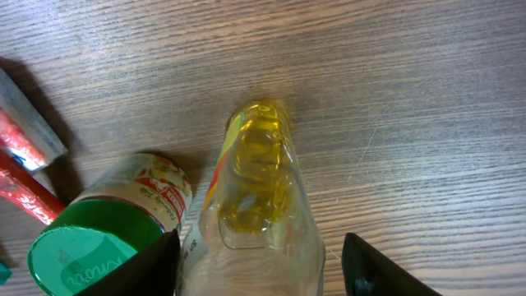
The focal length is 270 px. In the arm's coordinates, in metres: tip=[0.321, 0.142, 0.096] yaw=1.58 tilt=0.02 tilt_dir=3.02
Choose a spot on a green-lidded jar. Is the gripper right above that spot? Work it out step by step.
Green-lidded jar: at (130, 208)
Spot straight below the gripper: (260, 137)
Gap right in the image ≈ -0.070 m
Gap up in the image ≈ -0.016 m
Image right, in the arm's axes = (cos(yaw), sin(yaw)) = (cos(1.58), sin(1.58)) = (-0.009, 1.000)
Image up, in the arm's axes = (-sin(yaw), cos(yaw)) = (-1.000, -0.009)
Move = gap right * image right + gap up * image up = -0.070 * (-0.009, 1.000) + (-0.016) * (-1.000, -0.009) = (0.017, -0.070) m
Target = tip + move = (0.321, 0.142) + (0.017, -0.070) = (0.338, 0.072) m
Distance to move = sqrt(0.017^2 + (-0.070)^2) = 0.072 m
Lined up (within 0.02 m)? 0.072 >= 0.02, so no
